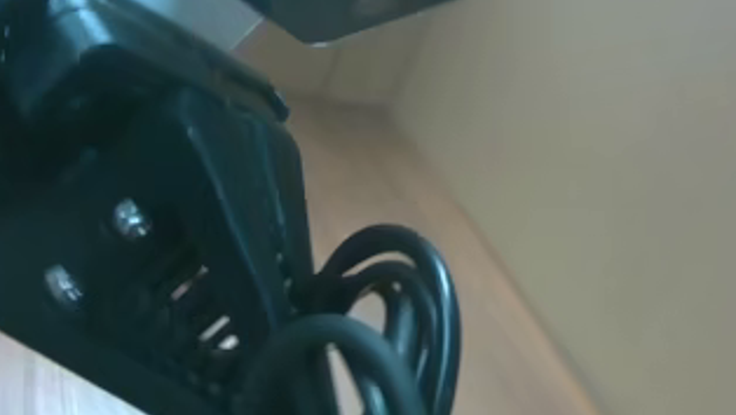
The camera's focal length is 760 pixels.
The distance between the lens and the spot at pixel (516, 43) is 94.2 centimetres.
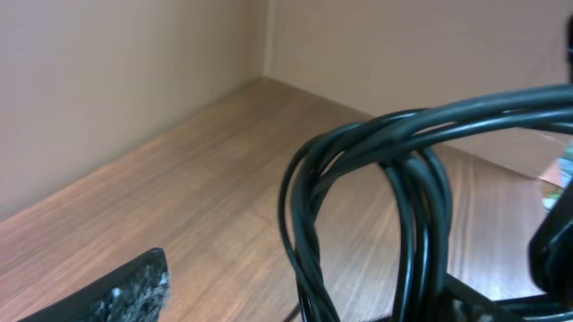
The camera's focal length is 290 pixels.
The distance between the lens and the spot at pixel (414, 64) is 70.2 centimetres.
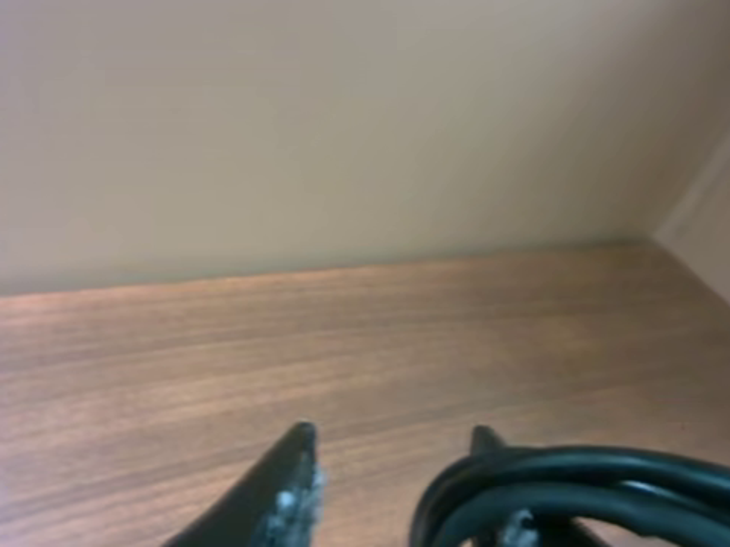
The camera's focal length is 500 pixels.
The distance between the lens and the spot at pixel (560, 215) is 73.4 centimetres.
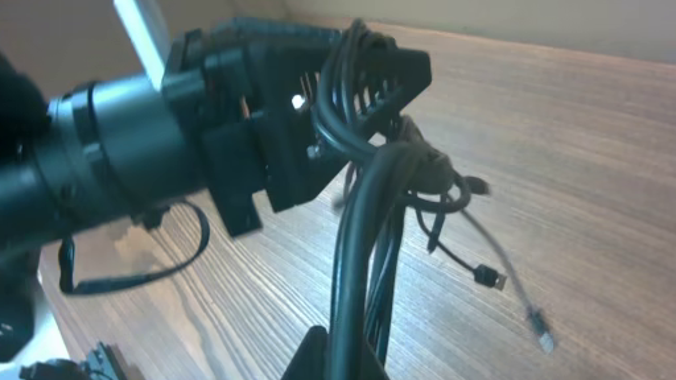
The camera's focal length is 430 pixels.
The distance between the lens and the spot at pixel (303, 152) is 16.9 centimetres.
